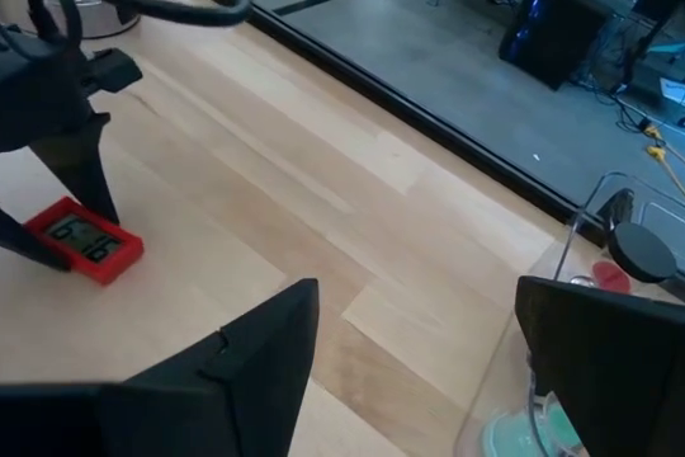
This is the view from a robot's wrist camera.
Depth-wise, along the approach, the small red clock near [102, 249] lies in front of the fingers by 14.8 centimeters.
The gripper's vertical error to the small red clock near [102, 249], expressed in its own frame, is 5.2 centimeters down.
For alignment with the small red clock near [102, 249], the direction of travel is left.
